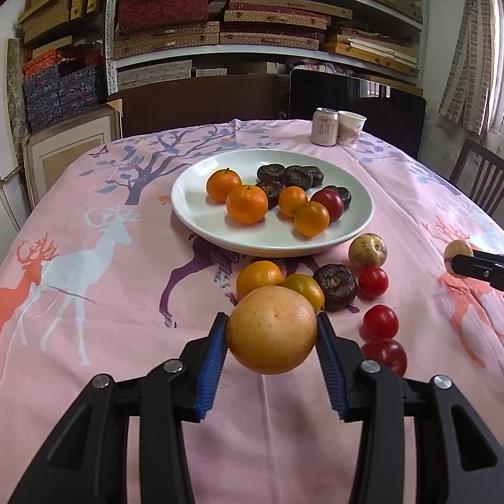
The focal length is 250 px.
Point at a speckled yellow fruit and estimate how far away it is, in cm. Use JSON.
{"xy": [367, 250], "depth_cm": 22.3}
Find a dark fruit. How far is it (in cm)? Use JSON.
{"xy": [334, 281], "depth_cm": 21.1}
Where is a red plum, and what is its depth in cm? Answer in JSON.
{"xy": [385, 355], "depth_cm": 14.2}
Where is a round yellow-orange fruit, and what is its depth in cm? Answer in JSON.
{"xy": [271, 330], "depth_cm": 9.9}
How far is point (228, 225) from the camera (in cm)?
27.8
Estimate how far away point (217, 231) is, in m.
0.267
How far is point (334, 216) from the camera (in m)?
0.276
